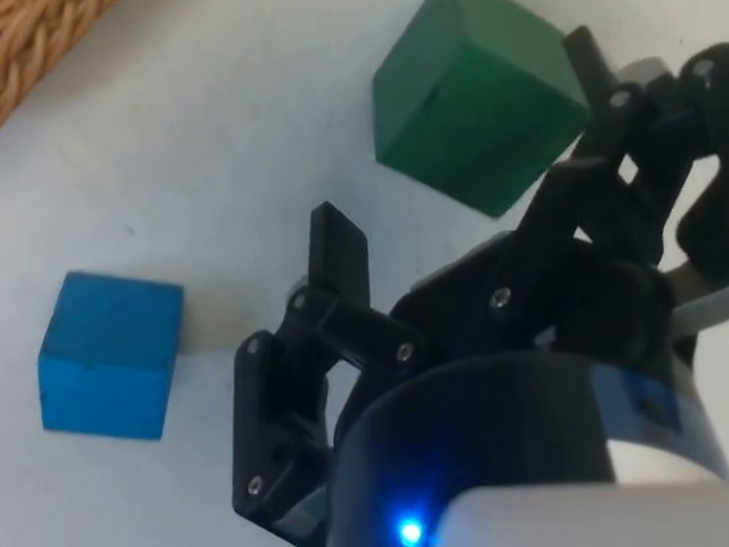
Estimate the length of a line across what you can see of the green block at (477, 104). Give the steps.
True size ≈ 6.6 cm
Endpoints: (425, 183), (536, 15)
Apparent size = √((536 - 425)² + (183 - 15)²) = 201 px
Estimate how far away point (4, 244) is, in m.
0.340
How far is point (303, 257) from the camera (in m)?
0.346
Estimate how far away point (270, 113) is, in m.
0.297
